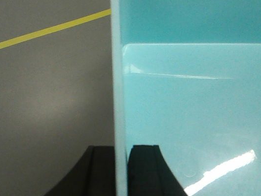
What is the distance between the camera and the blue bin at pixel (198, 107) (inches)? I'd say 10.6 inches.
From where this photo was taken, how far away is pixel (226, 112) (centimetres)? I'd say 26.5 centimetres.
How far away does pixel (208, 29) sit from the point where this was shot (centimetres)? Estimated at 29.3 centimetres.
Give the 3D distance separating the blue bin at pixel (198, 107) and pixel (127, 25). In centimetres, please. roughly 11.6 centimetres
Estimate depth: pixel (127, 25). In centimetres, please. 23.6 centimetres or so.
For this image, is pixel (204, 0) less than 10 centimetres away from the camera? No
